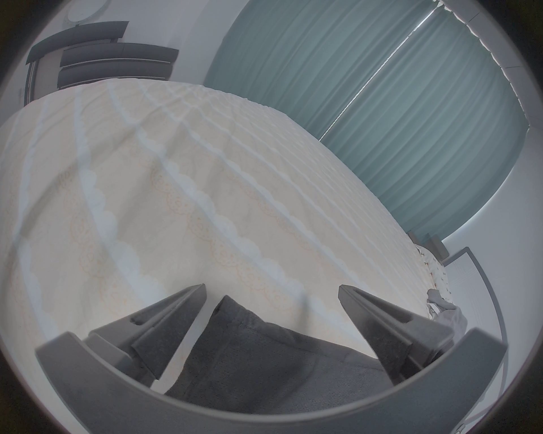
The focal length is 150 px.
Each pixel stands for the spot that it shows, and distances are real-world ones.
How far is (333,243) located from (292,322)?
13.5 cm

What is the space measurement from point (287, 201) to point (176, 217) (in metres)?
0.143

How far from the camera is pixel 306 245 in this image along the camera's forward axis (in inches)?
6.66

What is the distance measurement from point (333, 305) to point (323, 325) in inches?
1.10

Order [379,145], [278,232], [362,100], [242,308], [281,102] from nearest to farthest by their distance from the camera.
[242,308] < [278,232] < [362,100] < [379,145] < [281,102]

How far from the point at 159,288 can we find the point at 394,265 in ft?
1.591

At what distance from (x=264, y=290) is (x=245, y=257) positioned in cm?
3.0

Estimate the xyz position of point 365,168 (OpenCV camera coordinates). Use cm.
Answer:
(85.4, -43.5, 114.7)

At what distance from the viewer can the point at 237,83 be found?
1206 millimetres

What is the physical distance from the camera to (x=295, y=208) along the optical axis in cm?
20.4

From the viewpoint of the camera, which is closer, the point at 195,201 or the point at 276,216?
the point at 195,201

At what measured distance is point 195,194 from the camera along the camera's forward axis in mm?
127

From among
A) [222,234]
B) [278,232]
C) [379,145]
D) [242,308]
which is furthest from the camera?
[379,145]

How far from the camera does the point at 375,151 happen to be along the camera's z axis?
1032 millimetres

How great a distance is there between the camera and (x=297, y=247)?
0.158m

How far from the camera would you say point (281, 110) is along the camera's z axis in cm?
119.3

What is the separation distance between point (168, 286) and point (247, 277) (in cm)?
5.7

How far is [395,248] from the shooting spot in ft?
1.382

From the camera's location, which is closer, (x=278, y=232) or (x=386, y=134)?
(x=278, y=232)

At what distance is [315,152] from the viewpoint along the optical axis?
0.554 meters

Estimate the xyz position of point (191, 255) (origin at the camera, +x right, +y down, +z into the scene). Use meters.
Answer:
(-0.056, 0.028, 0.095)

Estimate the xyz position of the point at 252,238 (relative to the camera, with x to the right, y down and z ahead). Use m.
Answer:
(-0.017, 0.020, 0.134)
